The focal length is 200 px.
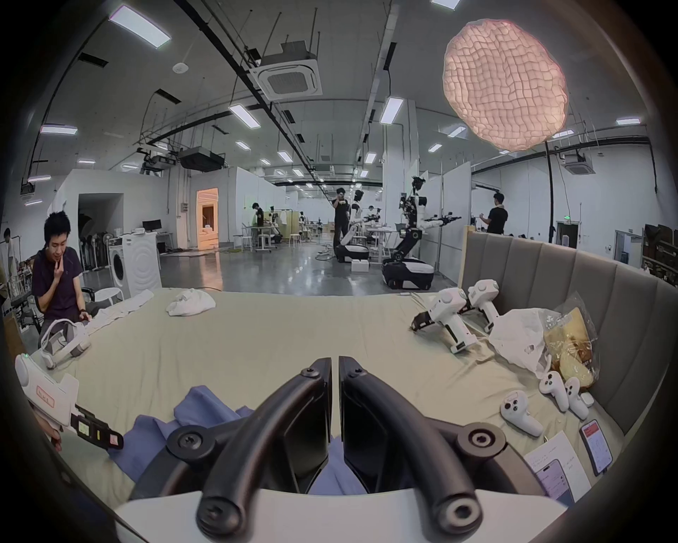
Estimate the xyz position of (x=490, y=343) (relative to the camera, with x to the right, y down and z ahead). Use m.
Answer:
(0.497, 0.235, 0.513)

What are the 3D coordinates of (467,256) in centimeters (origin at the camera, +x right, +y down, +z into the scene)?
(69.0, -8.6, 94.0)

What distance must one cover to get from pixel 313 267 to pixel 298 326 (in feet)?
10.34

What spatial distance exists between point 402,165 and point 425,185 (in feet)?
6.94

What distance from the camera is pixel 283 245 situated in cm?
652.4

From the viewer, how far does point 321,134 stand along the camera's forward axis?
20.976ft

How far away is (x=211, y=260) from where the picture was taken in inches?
175.51

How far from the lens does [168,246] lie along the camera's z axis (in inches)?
214.55

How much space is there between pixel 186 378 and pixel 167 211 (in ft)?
26.29

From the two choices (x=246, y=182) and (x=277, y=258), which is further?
(x=246, y=182)

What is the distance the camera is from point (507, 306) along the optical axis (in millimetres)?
613

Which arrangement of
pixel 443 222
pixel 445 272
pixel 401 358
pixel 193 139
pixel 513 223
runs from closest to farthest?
1. pixel 401 358
2. pixel 443 222
3. pixel 445 272
4. pixel 193 139
5. pixel 513 223

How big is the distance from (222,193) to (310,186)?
3.26 metres

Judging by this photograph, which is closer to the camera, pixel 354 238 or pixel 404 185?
pixel 354 238

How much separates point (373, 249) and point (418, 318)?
378.7cm

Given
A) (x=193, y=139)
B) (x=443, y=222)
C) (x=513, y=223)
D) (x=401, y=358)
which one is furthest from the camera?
(x=513, y=223)

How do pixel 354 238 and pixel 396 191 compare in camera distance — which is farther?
pixel 396 191

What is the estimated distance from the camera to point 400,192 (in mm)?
5424

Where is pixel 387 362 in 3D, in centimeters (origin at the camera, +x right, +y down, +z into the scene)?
(13.1, 24.8, 50.5)

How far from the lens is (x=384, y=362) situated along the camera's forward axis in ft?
1.67

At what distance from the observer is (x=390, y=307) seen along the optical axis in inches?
34.56

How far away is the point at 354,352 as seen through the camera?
0.55m

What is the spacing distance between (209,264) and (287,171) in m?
4.93
